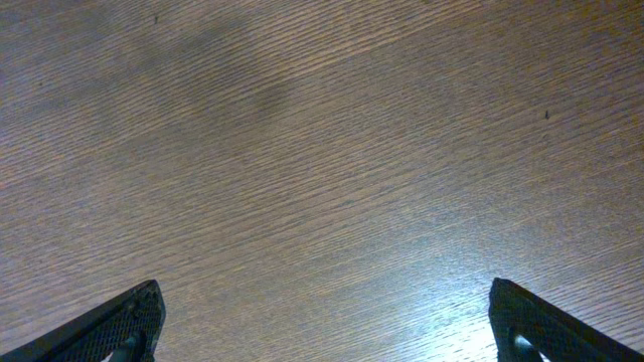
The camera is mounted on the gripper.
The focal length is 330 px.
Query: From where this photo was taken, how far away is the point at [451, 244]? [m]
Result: 0.212
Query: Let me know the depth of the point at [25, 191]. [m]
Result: 0.216
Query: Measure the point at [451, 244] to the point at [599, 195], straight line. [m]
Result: 0.101
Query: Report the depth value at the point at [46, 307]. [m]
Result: 0.217
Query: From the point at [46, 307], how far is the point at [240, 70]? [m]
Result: 0.205
